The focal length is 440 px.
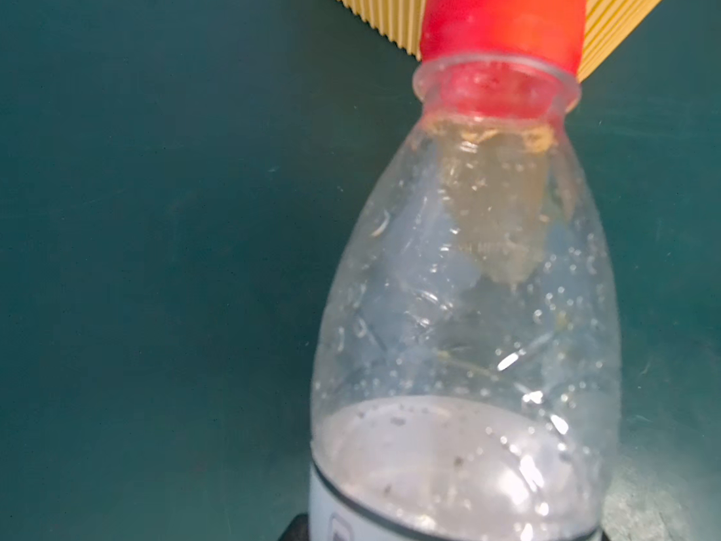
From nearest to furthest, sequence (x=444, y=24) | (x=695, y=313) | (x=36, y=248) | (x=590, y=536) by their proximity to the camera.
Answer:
(x=590, y=536), (x=444, y=24), (x=695, y=313), (x=36, y=248)

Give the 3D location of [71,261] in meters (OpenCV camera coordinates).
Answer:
(-0.120, -0.004, 0.209)

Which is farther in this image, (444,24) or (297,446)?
(297,446)

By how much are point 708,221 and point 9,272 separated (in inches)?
12.42

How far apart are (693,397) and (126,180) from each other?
0.274 m

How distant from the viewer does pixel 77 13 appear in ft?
0.722

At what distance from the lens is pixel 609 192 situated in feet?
0.648

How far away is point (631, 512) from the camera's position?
0.183 meters

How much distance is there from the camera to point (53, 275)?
209 millimetres

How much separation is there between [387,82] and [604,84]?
0.107 m

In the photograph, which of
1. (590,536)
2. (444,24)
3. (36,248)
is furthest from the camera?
(36,248)

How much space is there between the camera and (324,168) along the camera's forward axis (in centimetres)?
20.7

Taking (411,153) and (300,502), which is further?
(300,502)

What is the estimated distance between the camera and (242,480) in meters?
0.196

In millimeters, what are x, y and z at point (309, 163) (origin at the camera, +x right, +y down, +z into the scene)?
(-22, -45, 207)

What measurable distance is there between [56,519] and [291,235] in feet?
0.464

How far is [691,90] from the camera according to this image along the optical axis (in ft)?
0.655

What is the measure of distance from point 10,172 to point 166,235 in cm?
6.9

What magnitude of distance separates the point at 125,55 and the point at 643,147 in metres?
0.244

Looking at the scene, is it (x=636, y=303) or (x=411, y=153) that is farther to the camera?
(x=636, y=303)

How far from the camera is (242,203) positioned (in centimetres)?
20.8

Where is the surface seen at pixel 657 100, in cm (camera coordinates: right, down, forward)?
(14.8, -7.9, 20.0)

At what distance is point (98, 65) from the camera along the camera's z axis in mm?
217
